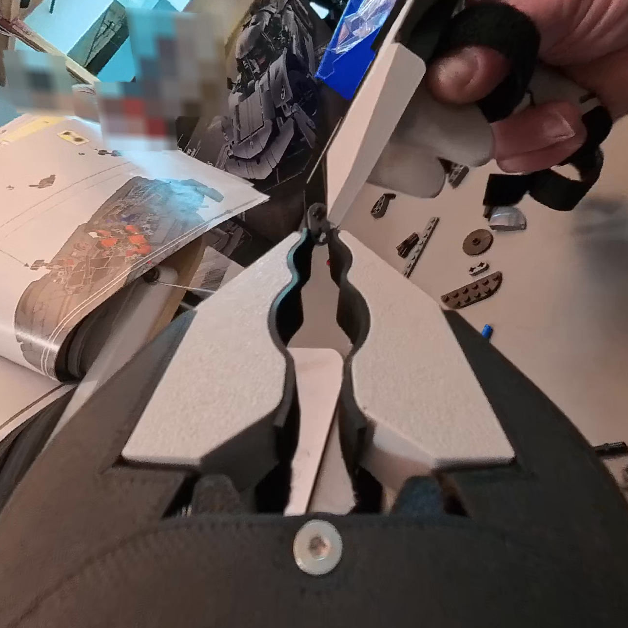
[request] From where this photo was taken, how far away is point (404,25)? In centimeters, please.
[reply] 12.4 cm.
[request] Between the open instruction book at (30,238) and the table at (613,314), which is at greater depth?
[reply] The open instruction book.
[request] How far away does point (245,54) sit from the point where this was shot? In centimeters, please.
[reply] 49.5 cm.
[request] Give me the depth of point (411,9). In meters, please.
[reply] 0.123 m.
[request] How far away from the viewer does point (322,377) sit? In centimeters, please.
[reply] 36.5 cm.
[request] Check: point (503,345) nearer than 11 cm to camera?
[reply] No.
